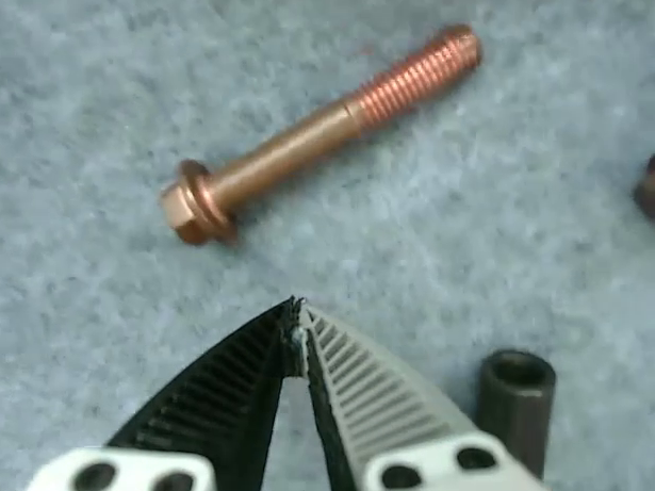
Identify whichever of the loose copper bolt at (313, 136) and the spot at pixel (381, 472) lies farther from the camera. The loose copper bolt at (313, 136)
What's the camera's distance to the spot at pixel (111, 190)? 11.9 centimeters
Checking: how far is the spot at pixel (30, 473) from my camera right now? 15.7 centimeters
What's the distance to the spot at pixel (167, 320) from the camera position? 13.2 centimeters
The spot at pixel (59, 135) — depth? 11.5 centimeters
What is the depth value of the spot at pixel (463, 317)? 12.9 centimeters
